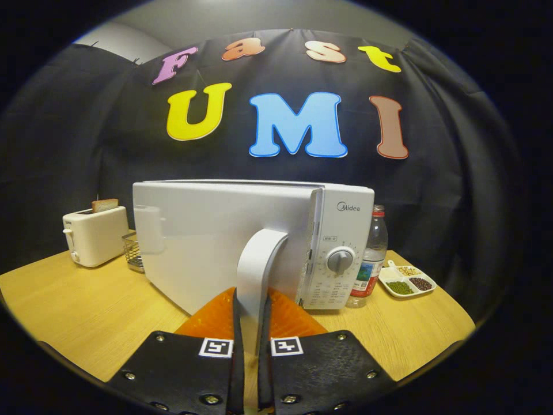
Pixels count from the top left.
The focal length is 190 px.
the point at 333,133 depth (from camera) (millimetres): 555
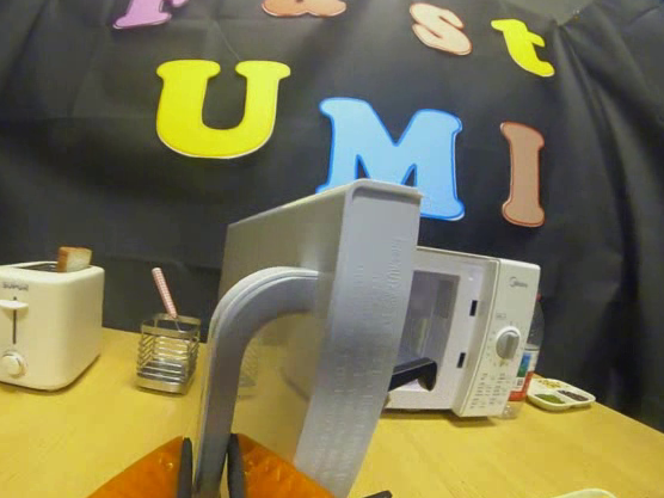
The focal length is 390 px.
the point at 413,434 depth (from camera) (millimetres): 412
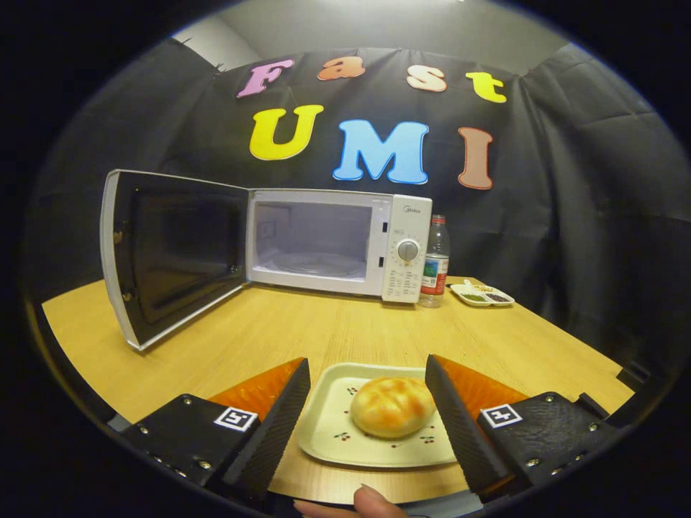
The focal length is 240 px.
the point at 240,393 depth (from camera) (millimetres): 87
